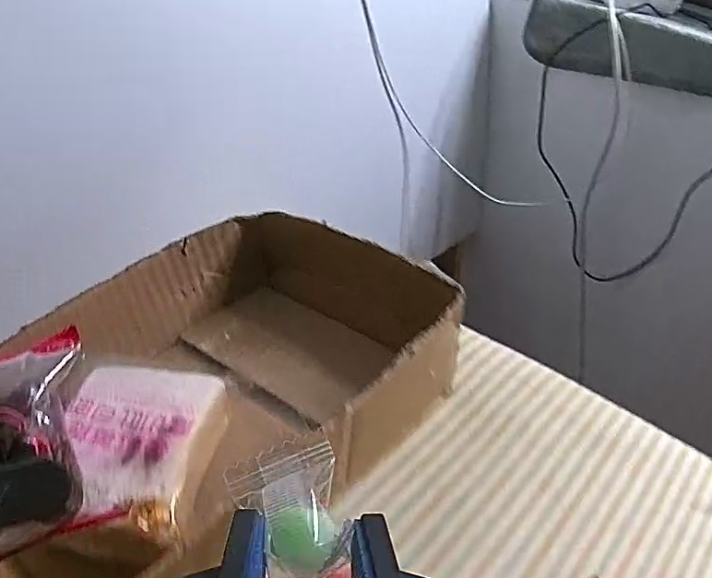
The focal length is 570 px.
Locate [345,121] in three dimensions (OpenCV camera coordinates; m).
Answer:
(-0.007, -0.153, 0.501)

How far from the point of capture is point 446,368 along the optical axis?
30.4 cm

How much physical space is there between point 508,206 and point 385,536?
0.641 metres

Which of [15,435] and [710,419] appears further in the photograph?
[710,419]

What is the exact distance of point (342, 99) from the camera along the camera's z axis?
488 mm

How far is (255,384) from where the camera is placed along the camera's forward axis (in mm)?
318

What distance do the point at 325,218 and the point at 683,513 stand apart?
1.285 ft

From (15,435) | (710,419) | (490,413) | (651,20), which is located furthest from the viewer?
(710,419)

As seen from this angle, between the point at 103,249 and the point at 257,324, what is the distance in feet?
0.400

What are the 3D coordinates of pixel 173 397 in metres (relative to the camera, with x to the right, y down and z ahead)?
(-0.090, 0.052, 0.266)

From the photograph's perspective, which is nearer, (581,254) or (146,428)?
(146,428)

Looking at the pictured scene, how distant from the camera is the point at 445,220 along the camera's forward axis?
689mm

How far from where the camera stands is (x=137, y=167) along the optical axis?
1.199ft

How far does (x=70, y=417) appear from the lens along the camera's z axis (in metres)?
0.250

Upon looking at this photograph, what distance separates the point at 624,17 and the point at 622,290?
312 millimetres

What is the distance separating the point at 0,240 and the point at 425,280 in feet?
0.848

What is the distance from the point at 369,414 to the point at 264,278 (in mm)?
187

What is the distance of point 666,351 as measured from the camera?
0.604 m

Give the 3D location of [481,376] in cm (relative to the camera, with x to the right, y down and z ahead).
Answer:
(7.5, 5.0, 32.9)

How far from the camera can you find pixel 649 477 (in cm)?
26.1

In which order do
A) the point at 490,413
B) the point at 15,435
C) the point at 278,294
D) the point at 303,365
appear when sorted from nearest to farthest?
the point at 15,435, the point at 490,413, the point at 303,365, the point at 278,294

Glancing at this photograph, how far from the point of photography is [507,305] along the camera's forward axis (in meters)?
0.756

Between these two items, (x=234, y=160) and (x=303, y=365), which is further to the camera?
(x=234, y=160)
